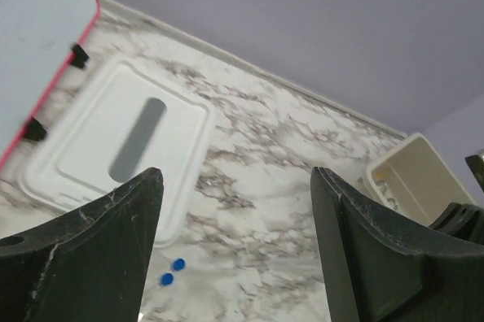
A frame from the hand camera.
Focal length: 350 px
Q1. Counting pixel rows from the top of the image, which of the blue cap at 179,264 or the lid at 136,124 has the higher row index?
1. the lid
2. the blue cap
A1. 2. the blue cap

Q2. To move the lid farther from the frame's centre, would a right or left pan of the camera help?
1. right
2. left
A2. 1. right

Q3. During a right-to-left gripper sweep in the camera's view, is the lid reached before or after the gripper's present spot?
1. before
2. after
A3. 2. after

